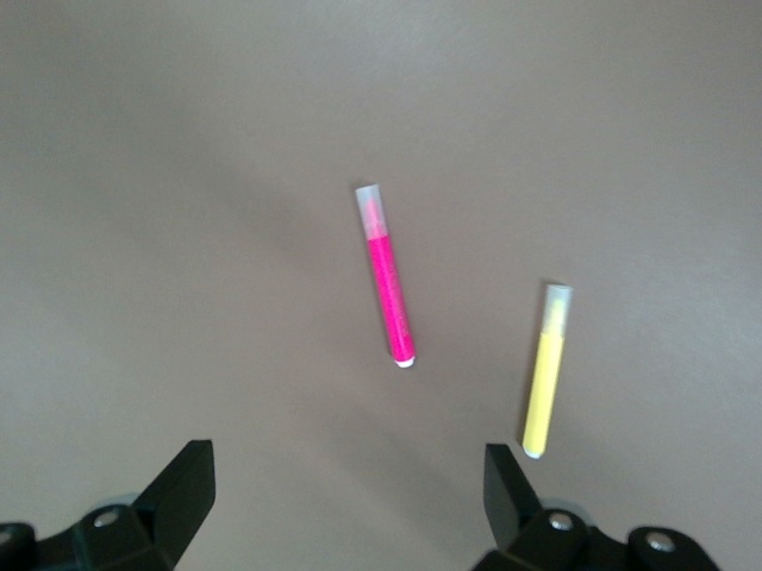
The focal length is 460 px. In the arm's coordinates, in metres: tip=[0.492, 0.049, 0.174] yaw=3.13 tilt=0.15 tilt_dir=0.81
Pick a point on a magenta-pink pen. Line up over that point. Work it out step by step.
Magenta-pink pen: pixel (369, 196)
Going straight down, the gripper lands at: (390, 317)
Offset right in the picture ≈ -0.013 m
Offset up in the picture ≈ 0.085 m
Picture right, in the arm's axes = (cos(yaw), sin(yaw)) = (cos(3.13), sin(3.13)) = (-1.000, 0.012)
Picture up, in the arm's axes = (-sin(yaw), cos(yaw)) = (-0.012, -1.000)
Move = offset right × picture right + offset up × picture up = -0.013 × (-1.000, 0.012) + 0.085 × (-0.012, -1.000) = (0.012, -0.085) m
Goal = tip + move = (0.492, 0.049) + (0.012, -0.085) = (0.504, -0.036) m
Distance to move = √(0.012² + (-0.085)²) = 0.086 m
Already lined up (within 0.02 m)? 0.086 ≥ 0.02, so no
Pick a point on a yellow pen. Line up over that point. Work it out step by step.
Yellow pen: pixel (560, 294)
Going straight down, the gripper lands at: (390, 317)
Offset right in the picture ≈ 0.118 m
Offset up in the picture ≈ 0.018 m
Picture right, in the arm's axes = (cos(yaw), sin(yaw)) = (cos(3.13), sin(3.13)) = (-1.000, 0.012)
Picture up, in the arm's axes = (-sin(yaw), cos(yaw)) = (-0.012, -1.000)
Move = offset right × picture right + offset up × picture up = 0.118 × (-1.000, 0.012) + 0.018 × (-0.012, -1.000) = (-0.118, -0.017) m
Goal = tip + move = (0.492, 0.049) + (-0.118, -0.017) = (0.374, 0.032) m
Distance to move = √((-0.118)² + (-0.017)²) = 0.119 m
Already lined up (within 0.02 m)? 0.119 ≥ 0.02, so no
